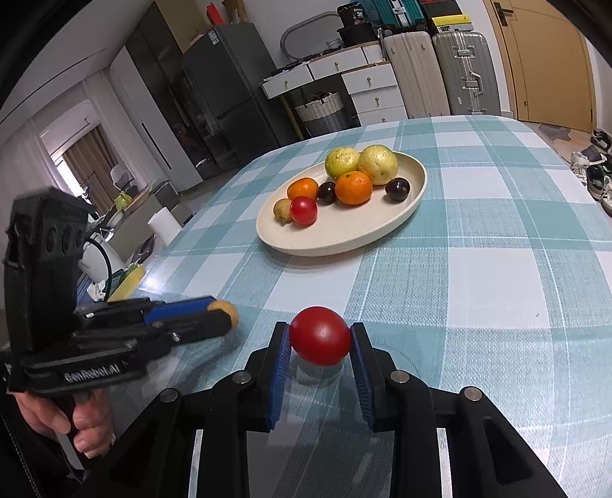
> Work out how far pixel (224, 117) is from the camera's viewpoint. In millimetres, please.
Roughly 2259 millimetres.
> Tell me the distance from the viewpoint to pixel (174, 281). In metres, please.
It's about 0.335 metres away.
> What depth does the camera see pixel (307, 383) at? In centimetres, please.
Looks like 14.7 centimetres.
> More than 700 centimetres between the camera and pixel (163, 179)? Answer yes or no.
No
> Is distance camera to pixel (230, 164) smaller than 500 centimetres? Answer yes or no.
Yes
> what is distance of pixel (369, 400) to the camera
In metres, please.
It's 0.065 metres away.
